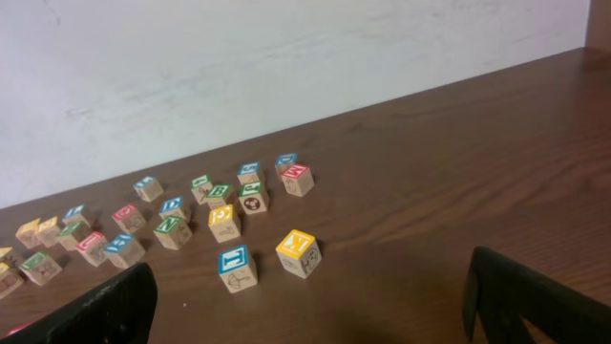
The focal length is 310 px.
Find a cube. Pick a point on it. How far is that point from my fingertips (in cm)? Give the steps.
Where the fingertips would meet: at (301, 284), depth ≈ 9.5 cm
Cube: at (298, 249), depth ≈ 29.4 cm
Forward = object depth - fingertip depth = 29.4 - 9.5 = 19.9 cm
Right of the fingertips ≈ -0.4 cm
Down from the fingertips ≈ 4.0 cm
Total distance = √(forward² + right² + down²) = √(19.9² + (-0.4)² + 4.0²) = 20.3 cm
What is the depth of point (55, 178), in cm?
64.4
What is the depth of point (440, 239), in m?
0.299
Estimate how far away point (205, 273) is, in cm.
34.3
